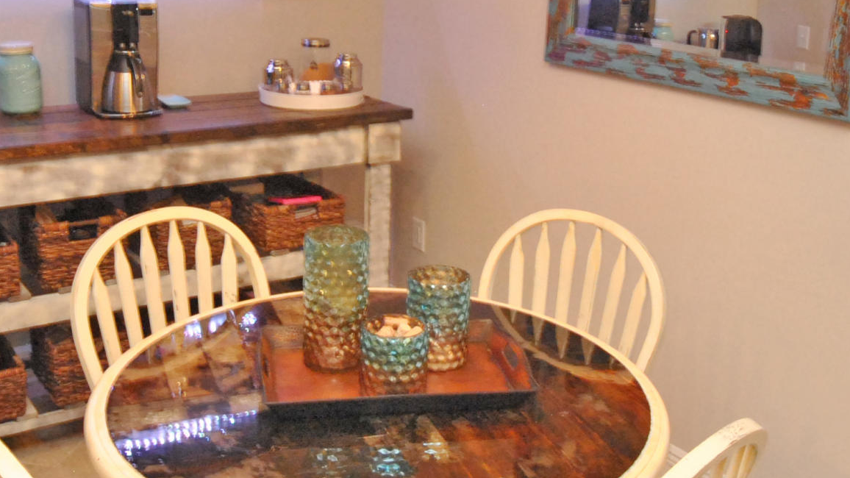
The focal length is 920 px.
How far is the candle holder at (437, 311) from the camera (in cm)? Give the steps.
Opposite edges: (438, 265), (438, 371)
Physical size ~ 21.0 cm
Size in pixels = 371 - 265 = 106 px
Depth = focal length * physical size / size in pixels = 920 * 21.0 / 106 = 182.3 cm
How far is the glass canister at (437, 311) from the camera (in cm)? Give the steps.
Opposite edges: (437, 265), (437, 371)
Physical size ~ 20.8 cm
Size in pixels = 371 - 265 = 106 px
Depth = focal length * physical size / size in pixels = 920 * 20.8 / 106 = 180.5 cm
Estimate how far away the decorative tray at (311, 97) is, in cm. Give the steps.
Opposite edges: (258, 97), (364, 94)
Physical size ~ 38.8 cm
Size in pixels = sqrt((364 - 258)**2 + (97 - 94)**2) = 106 px
Depth = focal length * physical size / size in pixels = 920 * 38.8 / 106 = 336.8 cm
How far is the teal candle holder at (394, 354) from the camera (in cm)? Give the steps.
Opposite edges: (393, 314), (393, 394)
Physical size ~ 14.8 cm
Size in pixels = 394 - 314 = 80 px
Depth = focal length * physical size / size in pixels = 920 * 14.8 / 80 = 170.2 cm
